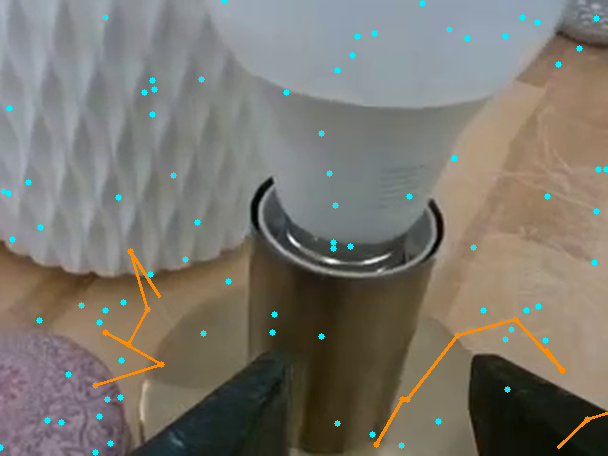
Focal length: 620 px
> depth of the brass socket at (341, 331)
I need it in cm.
12.1 cm
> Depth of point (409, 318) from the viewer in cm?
12.7 cm
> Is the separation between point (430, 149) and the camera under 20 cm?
yes
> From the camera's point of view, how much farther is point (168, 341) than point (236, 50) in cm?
8.9 cm
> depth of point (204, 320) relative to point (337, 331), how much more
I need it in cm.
6.9 cm
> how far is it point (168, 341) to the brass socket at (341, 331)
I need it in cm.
7.9 cm
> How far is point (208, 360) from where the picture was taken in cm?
17.7 cm
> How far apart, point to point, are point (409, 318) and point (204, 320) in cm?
8.2 cm
